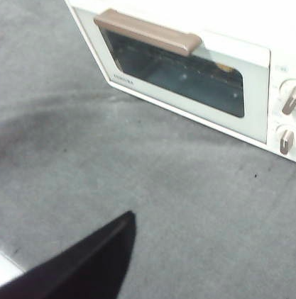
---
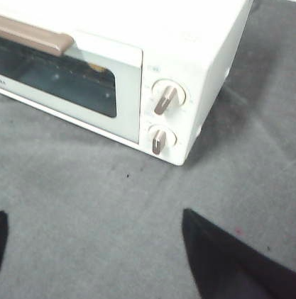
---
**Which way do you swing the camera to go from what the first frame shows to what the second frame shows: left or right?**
Right.

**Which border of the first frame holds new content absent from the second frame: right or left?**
Left.

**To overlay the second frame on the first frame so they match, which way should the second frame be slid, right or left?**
Right.

